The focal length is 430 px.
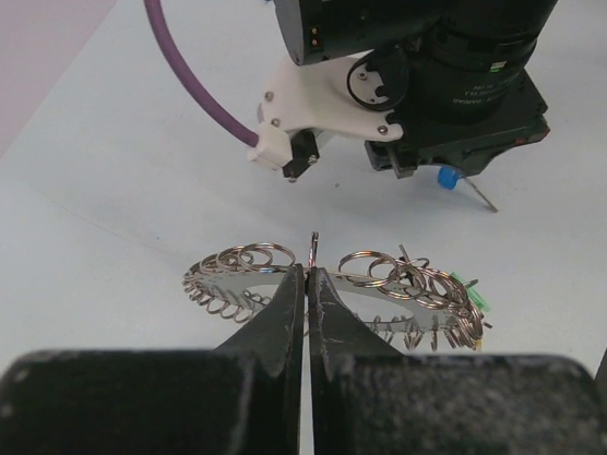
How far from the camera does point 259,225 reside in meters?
0.422

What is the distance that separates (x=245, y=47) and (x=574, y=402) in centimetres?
54.1

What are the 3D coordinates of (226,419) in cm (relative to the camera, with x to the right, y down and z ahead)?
(-0.6, 1.5, 3.2)

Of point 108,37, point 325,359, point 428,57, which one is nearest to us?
point 325,359

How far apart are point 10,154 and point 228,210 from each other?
13.62 inches

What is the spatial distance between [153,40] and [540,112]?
504 millimetres

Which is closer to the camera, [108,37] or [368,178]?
[368,178]

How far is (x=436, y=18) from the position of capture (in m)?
0.163

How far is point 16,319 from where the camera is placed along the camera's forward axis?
468mm

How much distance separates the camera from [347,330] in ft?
0.298

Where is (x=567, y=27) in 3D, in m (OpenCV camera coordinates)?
(0.251, -0.190, 0.396)

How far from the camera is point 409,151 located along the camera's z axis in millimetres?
225

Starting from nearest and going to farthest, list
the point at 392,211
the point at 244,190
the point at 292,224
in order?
the point at 392,211, the point at 292,224, the point at 244,190

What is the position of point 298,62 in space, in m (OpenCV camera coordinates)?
(-0.002, -0.066, 0.171)

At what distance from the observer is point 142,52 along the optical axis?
563mm

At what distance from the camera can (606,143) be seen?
35.0cm

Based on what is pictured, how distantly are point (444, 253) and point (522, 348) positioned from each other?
93 millimetres

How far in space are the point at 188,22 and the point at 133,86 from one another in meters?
0.112

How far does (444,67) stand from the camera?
0.197m

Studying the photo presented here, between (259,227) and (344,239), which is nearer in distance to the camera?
(344,239)

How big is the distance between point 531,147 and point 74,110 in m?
0.542

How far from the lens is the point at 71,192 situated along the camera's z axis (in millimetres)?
513
